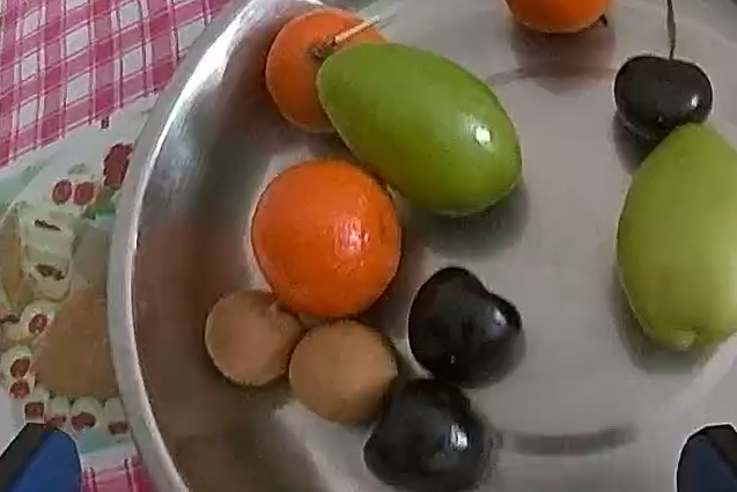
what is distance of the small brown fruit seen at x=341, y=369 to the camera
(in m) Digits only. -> 0.170
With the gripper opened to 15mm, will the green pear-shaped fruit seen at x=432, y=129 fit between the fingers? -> No
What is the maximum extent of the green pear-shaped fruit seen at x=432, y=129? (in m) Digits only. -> 0.056
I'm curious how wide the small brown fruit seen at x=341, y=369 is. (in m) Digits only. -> 0.025
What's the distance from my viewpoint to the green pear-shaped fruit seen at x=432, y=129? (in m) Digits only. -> 0.169
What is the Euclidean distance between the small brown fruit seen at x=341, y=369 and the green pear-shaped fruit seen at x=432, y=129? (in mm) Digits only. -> 62
